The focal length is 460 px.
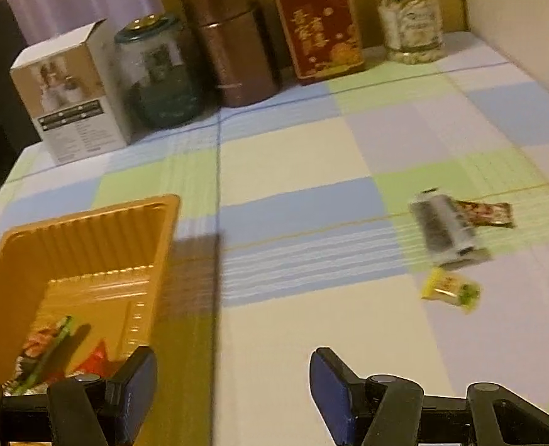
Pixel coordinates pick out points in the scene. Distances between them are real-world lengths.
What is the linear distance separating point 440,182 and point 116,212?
329 millimetres

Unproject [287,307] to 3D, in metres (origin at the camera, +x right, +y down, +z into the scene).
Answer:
(0.011, 0.070, 0.389)

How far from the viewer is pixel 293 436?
299mm

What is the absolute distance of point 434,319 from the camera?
1.128 feet

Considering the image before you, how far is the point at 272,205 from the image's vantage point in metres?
0.503

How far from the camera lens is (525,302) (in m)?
0.332

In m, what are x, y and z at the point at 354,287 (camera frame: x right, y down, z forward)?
(0.068, 0.053, 0.388)

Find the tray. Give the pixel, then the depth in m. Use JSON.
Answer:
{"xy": [84, 219], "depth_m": 0.452}

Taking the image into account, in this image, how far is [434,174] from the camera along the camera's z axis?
47.8 centimetres

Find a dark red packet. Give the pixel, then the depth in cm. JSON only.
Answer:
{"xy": [483, 212], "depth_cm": 40.0}

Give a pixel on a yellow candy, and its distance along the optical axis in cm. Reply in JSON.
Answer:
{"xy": [451, 290], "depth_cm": 35.4}

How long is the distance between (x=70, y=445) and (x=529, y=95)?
0.654 metres

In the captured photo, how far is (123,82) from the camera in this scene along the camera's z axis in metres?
0.669

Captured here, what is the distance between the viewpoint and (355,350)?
0.342 m

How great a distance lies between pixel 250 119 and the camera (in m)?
0.668

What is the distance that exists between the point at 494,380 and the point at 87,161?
2.075ft

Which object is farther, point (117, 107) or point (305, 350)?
point (117, 107)

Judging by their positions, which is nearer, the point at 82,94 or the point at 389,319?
the point at 389,319

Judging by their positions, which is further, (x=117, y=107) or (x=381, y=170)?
(x=117, y=107)

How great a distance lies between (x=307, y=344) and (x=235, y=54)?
462mm

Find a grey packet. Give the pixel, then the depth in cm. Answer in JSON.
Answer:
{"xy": [445, 228], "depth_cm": 38.5}
